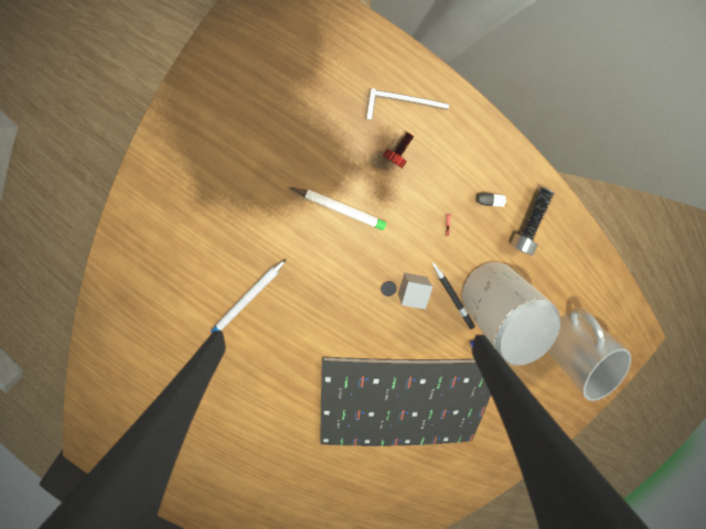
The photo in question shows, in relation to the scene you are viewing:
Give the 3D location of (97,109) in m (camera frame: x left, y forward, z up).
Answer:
(1.039, 0.974, 0.631)

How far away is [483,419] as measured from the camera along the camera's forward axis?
0.46 metres

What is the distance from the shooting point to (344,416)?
0.43 meters

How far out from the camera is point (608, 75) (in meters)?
0.43

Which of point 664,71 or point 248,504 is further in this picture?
point 248,504

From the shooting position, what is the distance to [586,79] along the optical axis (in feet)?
1.65

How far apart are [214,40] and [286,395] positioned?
0.45 m

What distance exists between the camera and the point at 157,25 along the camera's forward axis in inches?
34.69

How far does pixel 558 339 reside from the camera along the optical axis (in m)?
0.39

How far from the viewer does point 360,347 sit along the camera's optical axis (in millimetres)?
406

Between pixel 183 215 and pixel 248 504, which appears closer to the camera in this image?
pixel 183 215

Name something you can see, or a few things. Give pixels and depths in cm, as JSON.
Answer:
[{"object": "coin", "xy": [388, 289], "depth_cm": 37.7}, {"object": "bolt", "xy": [399, 151], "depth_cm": 31.1}, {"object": "can", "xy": [511, 313], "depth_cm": 27.4}, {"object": "block", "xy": [415, 290], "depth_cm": 35.0}, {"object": "hex key", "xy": [400, 98], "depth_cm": 30.2}, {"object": "pencil", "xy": [341, 208], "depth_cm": 33.7}]

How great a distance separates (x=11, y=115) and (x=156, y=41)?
3.206 ft

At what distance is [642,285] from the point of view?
51.61 inches

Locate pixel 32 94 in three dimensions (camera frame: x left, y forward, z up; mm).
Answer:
(1513, 899, 804)

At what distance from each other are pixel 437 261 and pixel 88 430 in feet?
2.44

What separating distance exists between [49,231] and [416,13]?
5.854 feet
